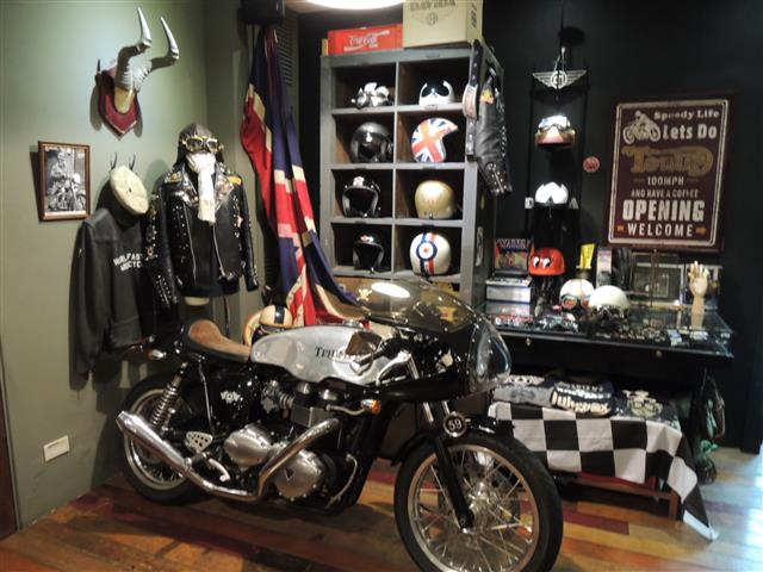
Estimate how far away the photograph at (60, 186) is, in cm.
240.1
